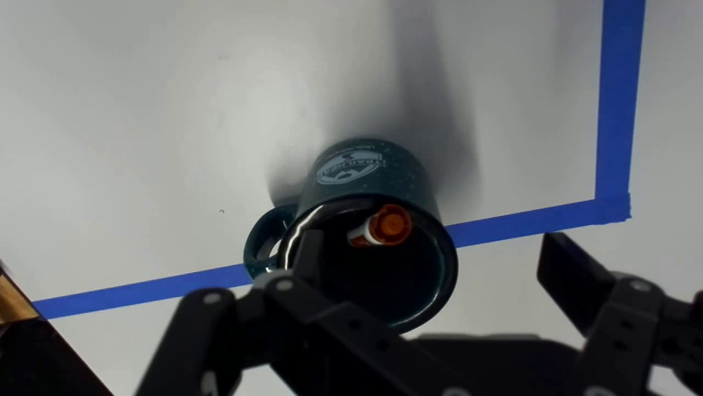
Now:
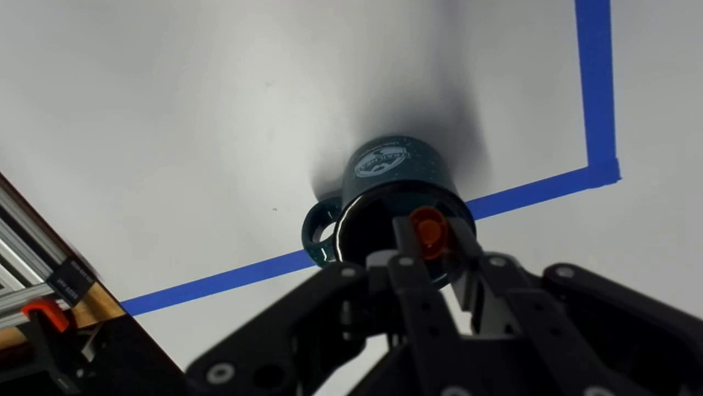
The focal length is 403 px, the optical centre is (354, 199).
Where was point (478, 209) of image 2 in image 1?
[461, 236]
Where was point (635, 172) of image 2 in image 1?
[647, 211]
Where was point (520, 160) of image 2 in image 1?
[517, 184]
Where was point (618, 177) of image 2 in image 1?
[628, 215]
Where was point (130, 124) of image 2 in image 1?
[47, 88]
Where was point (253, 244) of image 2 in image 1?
[194, 249]
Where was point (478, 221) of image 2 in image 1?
[460, 249]
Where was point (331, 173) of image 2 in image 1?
[293, 175]
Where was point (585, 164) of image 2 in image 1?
[592, 196]
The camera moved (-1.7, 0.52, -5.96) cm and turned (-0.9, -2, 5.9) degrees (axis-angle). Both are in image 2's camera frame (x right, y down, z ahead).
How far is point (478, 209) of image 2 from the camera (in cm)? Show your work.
In image 1: (461, 236)
Lens distortion: small
Without the rotation = (461, 236) rotated by (0.9, 2, -5.9) degrees = (479, 218)
Parallax in y = 218 - 209 = 9 px, too small to triangulate
Depth by eye ≈ 38.0 cm
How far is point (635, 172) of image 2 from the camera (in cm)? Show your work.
In image 1: (647, 211)
Lens distortion: small
Without the rotation = (647, 211) rotated by (0.9, 2, -5.9) degrees = (668, 173)
Parallax in x = 668 - 635 = 33 px
Pixels from centre = 668 - 354 = 314 px
Depth = (focal length · move right - pixels from centre · move ahead) / parallax = (403 · (-1.7) - 314 · (-5.96)) / 33 = (-685.1 - (-1871.44)) / 33 = 1186.34 / 33 = 35.9 cm
